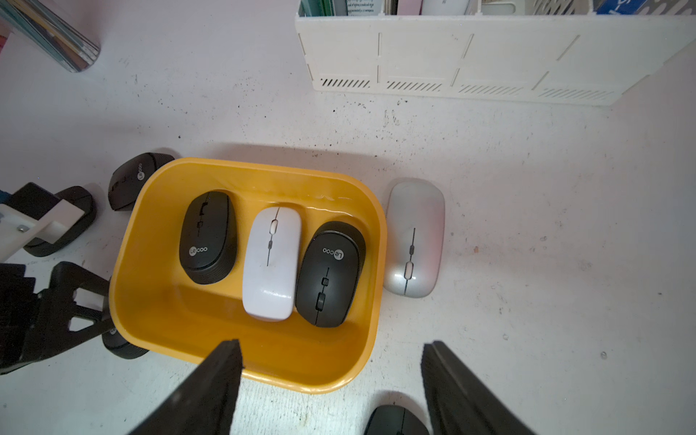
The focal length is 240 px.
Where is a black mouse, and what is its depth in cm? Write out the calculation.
Position in the image: (334, 256)
Endpoints: (301, 265), (357, 282)
Span in pixels = sqrt((357 - 301)**2 + (282 - 265)**2) = 59 px
True span ~ 5.7 cm
Distance from the camera = focal length * true span / span in pixels = 240 * 5.7 / 59 = 23.2 cm
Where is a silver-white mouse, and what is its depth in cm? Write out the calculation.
Position in the image: (417, 200)
Endpoints: (412, 297), (417, 180)
Span in pixels = sqrt((417 - 412)**2 + (297 - 180)**2) = 117 px
True span ~ 11.3 cm
Distance from the camera = focal length * true span / span in pixels = 240 * 11.3 / 117 = 23.2 cm
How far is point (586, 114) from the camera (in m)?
0.268
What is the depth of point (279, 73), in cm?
33.5
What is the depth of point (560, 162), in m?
0.260
